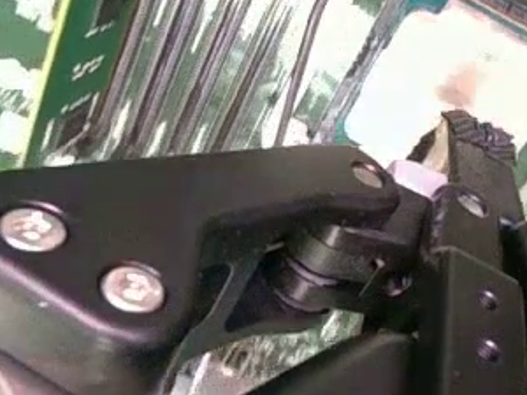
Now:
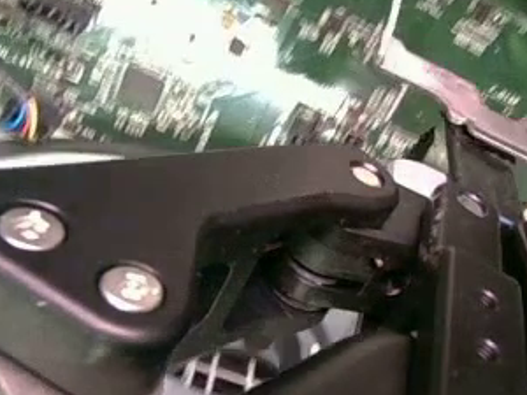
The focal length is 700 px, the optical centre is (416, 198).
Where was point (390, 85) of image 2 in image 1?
hidden
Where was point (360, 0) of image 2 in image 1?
hidden
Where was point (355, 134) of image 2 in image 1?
hidden
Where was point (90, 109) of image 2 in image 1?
hidden
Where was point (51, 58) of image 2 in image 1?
out of view
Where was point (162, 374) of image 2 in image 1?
on the gripper
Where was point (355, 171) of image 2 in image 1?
on the gripper
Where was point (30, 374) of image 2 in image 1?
on the gripper
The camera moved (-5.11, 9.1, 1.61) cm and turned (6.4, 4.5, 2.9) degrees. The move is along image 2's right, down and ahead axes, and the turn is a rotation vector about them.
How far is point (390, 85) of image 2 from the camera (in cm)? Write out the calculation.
Same point in image 1: hidden, so can't triangulate
Depth by eye: about 20.1 cm
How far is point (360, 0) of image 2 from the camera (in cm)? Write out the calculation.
Same point in image 1: hidden, so can't triangulate
Depth by eye: about 18.8 cm
